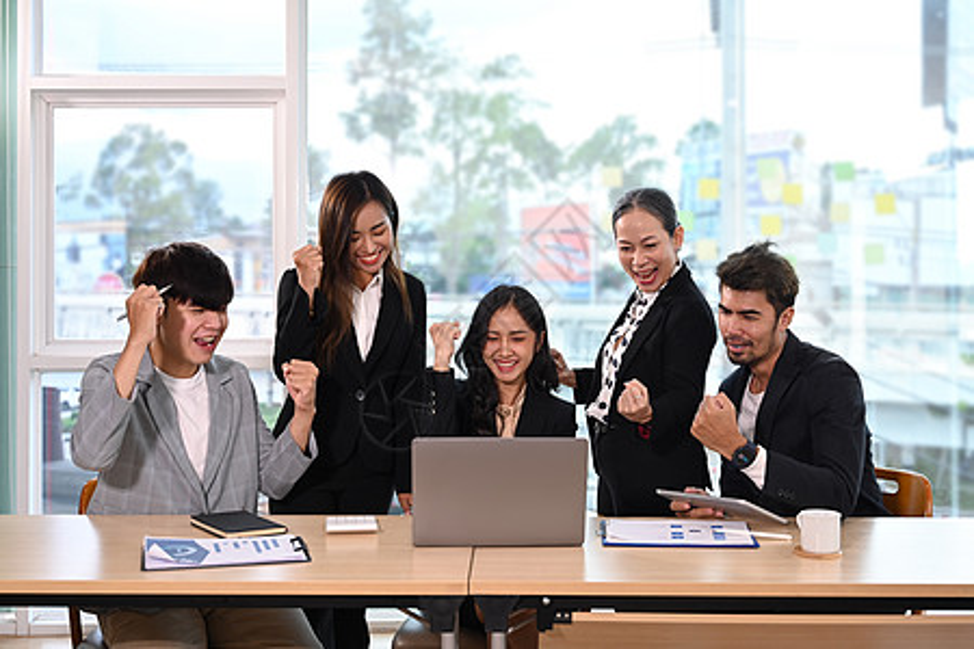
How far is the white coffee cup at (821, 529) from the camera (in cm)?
219.7
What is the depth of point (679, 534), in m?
2.359
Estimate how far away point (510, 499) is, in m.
2.213
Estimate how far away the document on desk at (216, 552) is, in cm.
219.7
